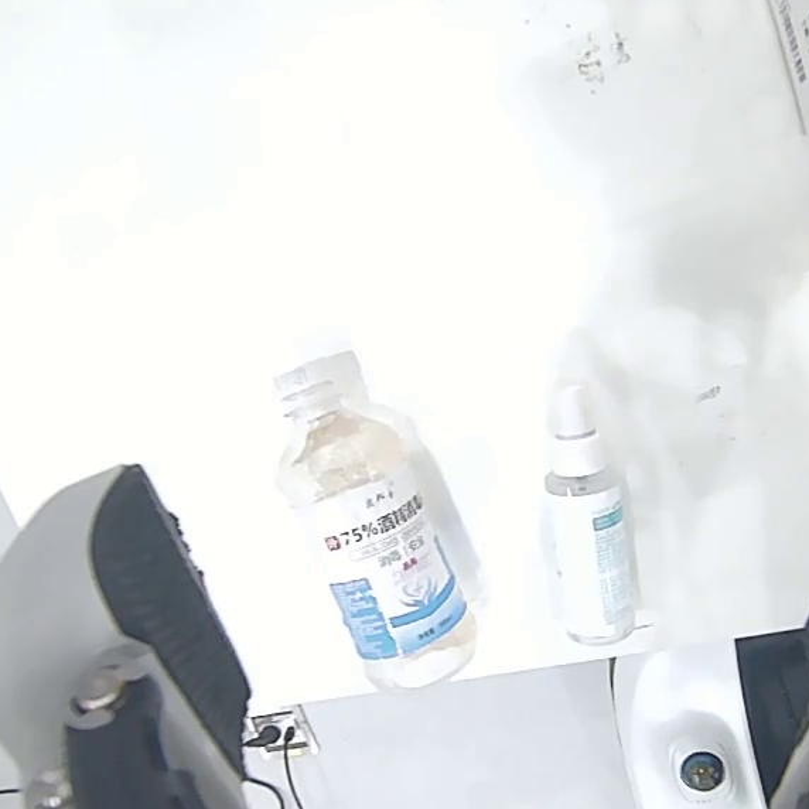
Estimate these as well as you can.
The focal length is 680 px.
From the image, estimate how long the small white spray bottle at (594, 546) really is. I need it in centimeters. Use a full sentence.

Physically, the small white spray bottle at (594, 546) is about 13.8 cm in length.

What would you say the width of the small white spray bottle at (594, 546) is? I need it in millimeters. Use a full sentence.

The small white spray bottle at (594, 546) is roughly 39 mm across.

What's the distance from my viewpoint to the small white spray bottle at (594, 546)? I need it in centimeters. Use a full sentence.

The range from the camera to the small white spray bottle at (594, 546) is 34.8 cm.

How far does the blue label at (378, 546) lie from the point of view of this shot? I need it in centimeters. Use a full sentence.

From the viewpoint of this photo, the blue label at (378, 546) is 33.6 cm away.

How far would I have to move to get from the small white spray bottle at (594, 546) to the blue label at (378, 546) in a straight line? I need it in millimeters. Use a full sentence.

Between the small white spray bottle at (594, 546) and the blue label at (378, 546), the distance is 110 mm.

